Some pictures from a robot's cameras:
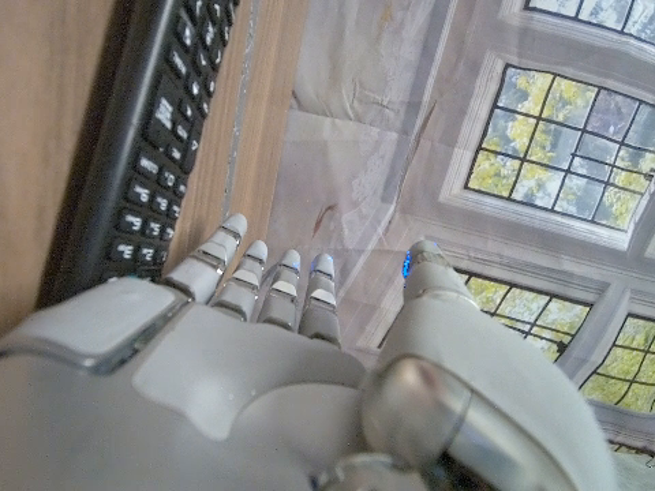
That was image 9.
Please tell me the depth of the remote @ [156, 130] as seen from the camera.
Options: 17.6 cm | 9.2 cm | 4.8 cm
9.2 cm
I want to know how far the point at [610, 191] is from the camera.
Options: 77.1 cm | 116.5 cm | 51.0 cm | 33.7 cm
51.0 cm
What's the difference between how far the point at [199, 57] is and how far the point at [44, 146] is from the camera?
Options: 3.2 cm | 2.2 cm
3.2 cm
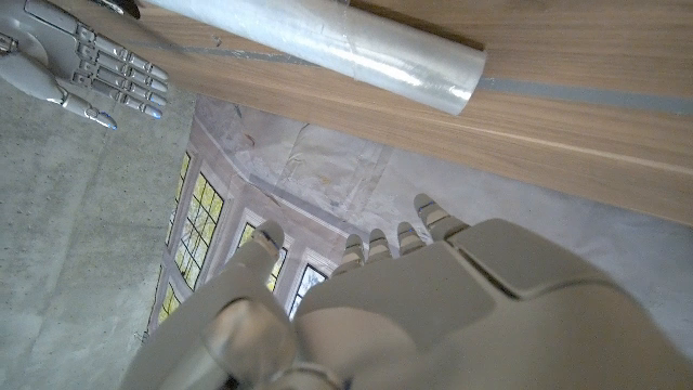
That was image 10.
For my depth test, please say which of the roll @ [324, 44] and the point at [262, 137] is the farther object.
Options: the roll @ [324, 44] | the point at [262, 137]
the point at [262, 137]
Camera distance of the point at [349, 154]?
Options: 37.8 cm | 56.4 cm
56.4 cm
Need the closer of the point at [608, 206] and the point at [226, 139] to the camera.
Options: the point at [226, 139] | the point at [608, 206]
the point at [608, 206]
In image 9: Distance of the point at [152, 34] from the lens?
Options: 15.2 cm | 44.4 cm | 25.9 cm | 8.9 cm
8.9 cm
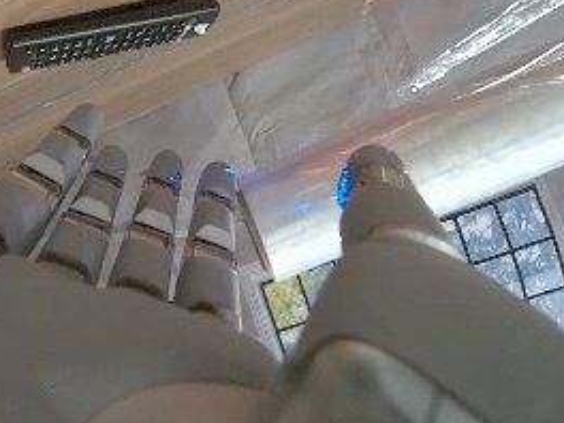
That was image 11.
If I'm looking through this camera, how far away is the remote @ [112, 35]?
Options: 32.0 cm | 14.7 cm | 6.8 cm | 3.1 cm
32.0 cm
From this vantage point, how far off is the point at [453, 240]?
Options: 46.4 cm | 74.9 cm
74.9 cm
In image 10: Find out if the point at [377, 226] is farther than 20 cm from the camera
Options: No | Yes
Yes
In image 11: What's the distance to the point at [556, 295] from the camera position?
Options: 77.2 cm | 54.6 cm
77.2 cm
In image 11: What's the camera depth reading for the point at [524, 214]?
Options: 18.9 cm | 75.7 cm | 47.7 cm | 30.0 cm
75.7 cm
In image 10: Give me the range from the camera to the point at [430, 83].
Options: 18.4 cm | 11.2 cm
18.4 cm
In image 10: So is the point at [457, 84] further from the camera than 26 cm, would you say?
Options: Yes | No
No
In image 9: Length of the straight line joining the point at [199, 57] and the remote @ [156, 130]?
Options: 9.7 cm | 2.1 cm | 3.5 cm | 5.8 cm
3.5 cm
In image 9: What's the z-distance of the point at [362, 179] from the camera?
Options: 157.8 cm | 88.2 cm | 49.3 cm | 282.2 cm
49.3 cm
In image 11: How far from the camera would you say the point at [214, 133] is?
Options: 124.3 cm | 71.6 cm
71.6 cm
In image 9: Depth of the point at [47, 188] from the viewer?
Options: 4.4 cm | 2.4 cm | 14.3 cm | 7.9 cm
7.9 cm
